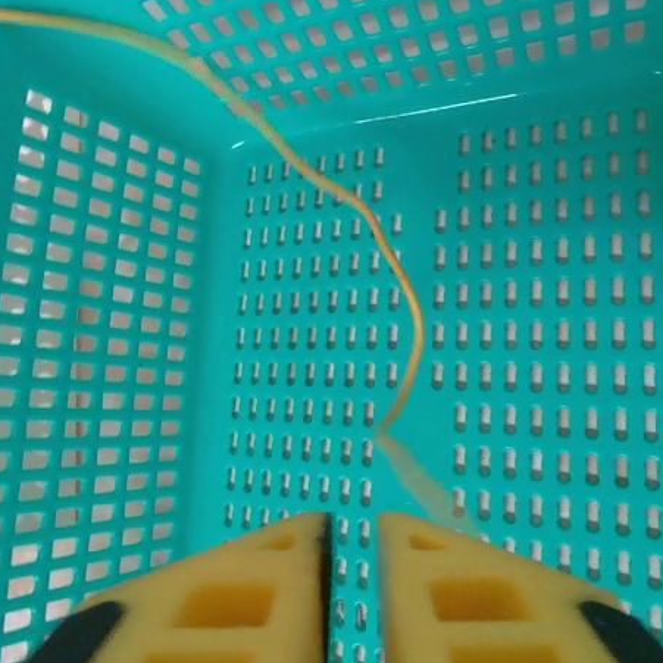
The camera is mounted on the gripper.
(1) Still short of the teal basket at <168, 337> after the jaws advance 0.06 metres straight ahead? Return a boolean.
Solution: true
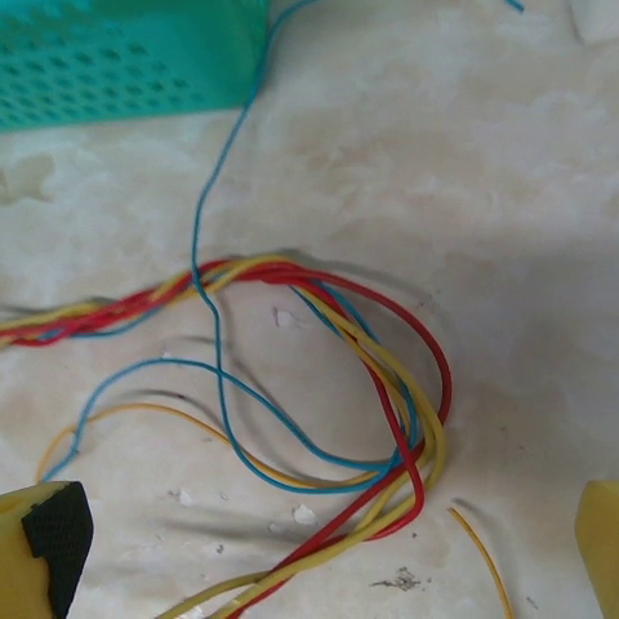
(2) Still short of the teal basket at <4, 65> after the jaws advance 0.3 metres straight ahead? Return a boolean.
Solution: false
